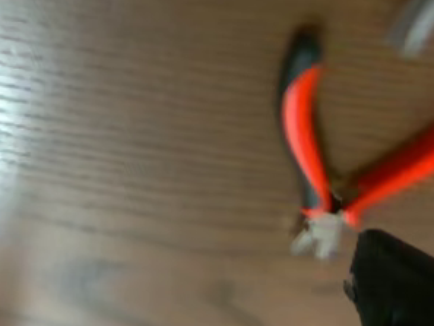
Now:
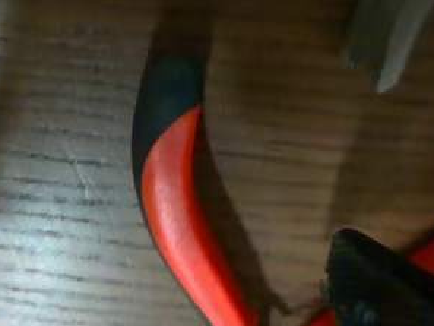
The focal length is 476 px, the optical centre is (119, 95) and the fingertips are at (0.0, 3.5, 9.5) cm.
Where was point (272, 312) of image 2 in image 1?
[332, 177]
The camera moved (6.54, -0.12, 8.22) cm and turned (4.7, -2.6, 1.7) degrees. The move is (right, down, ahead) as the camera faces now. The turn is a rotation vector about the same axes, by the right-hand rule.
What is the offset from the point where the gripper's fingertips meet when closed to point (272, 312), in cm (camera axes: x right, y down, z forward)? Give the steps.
Match in image 1: (332, 177)
Lens distortion: small
Corrected for the turn = (332, 177) rotated by (-4.7, 2.6, -1.7) degrees = (366, 213)
Parallax in y = 213 − 312 = -99 px
Pixels from centre = 213 − 95 = 118 px
Depth = (focal length × move down − pixels from centre × move ahead) / parallax = (476 × (-0.12) − 118 × 8.22) / (-99) = (-57.12 − 969.96) / (-99) = -1027.08 / (-99) = 10.4 cm
Right of the camera = (x − centre x) × depth / focal length = (272 − 119) × 10.4 / 476 = 3.3 cm
Down from the camera = (y − centre y) × depth / focal length = (312 − 95) × 10.4 / 476 = 4.7 cm
From the fingertips = (right, down, depth) − fingertips = (3.3, 4.7, 10.4) − (0.0, 3.5, 9.5) = (3.3, 1.2, 0.9) cm
Between the fingers? maybe
